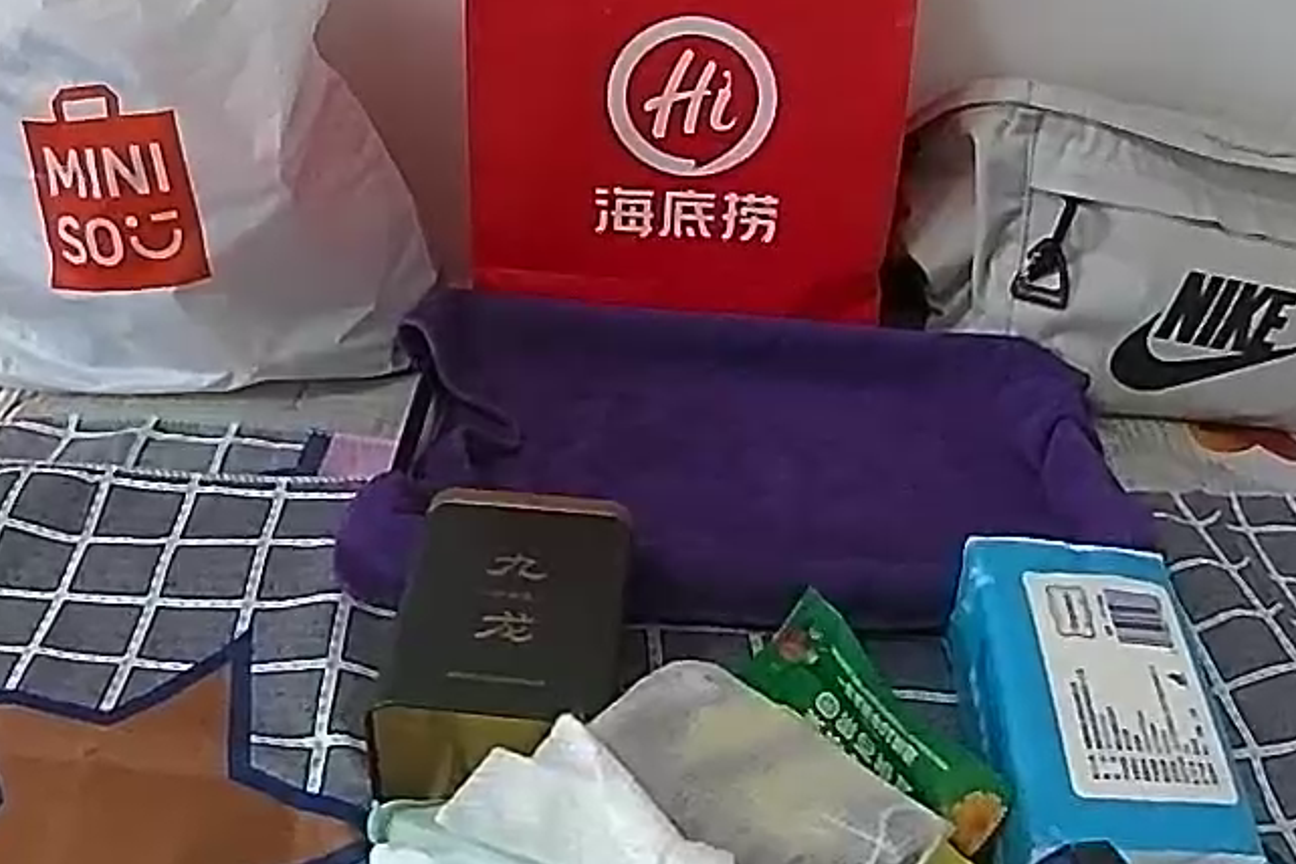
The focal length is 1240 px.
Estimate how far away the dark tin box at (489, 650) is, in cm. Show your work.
True size: about 7.9 cm
Edge pixels: (390, 640), (625, 664)
Size in the image = sqrt((625 - 390)^2 + (664 - 640)^2) = 236 px
Distance = focal length * true size / size in the image = 1240 * 7.9 / 236 = 41.5 cm
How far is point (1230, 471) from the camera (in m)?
0.612
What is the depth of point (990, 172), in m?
0.622
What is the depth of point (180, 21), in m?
0.504
